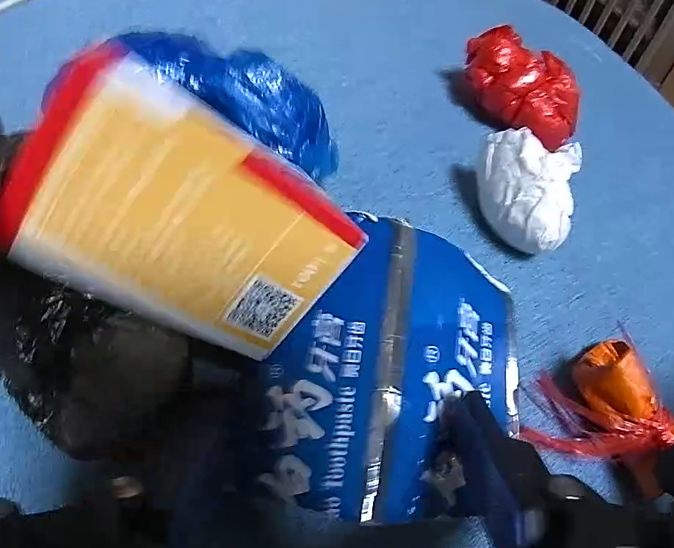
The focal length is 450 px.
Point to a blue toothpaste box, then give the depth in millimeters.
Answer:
[392,376], 100 millimeters

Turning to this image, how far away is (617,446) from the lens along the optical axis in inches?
5.19

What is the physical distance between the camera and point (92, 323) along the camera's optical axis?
111 millimetres

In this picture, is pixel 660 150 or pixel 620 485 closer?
pixel 620 485

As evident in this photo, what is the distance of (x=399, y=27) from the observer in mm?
307

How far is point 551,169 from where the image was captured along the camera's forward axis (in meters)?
0.18

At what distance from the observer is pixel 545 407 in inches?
6.31

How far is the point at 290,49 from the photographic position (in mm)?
261

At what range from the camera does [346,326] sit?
103mm

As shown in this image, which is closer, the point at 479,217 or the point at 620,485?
the point at 620,485

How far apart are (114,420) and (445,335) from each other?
0.09 metres

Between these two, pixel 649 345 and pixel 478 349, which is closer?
pixel 478 349

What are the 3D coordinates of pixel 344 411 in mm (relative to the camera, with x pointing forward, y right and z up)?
(95, 2, -30)

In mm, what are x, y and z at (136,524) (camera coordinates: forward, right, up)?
(69, -37, -46)

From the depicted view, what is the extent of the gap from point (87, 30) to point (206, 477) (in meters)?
0.31

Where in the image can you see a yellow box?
(171,220)

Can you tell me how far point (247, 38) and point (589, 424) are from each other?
0.29 metres

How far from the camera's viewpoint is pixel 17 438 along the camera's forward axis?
11.8cm

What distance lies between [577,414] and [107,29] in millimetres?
353
